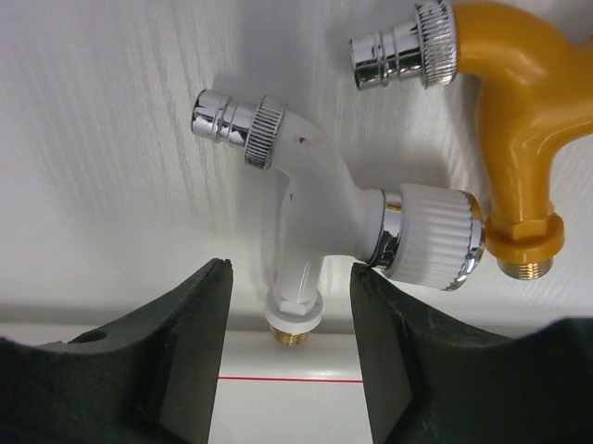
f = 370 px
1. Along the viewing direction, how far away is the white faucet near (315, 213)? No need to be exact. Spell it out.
Five inches
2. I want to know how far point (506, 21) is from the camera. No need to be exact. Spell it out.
Four inches
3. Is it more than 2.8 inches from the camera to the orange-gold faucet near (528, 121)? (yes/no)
Yes
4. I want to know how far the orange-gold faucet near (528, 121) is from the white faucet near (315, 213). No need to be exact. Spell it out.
Three inches
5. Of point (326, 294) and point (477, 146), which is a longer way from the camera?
Point (326, 294)
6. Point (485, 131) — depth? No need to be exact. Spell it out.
Five inches
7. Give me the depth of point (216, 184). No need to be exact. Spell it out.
Six inches
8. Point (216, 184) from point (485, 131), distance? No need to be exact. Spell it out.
Four inches
